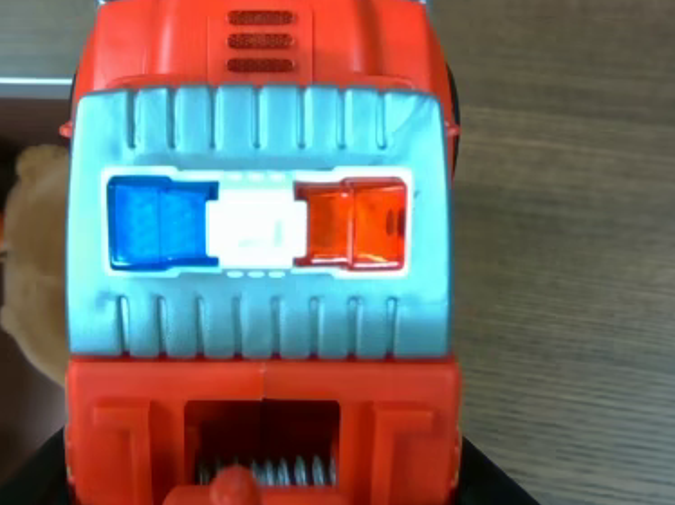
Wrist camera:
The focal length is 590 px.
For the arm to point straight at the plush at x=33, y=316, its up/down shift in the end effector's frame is 0.033 m down.
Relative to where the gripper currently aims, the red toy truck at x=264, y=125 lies 0.001 m right and 0.053 m up.
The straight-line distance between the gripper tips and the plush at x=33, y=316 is 0.116 m.
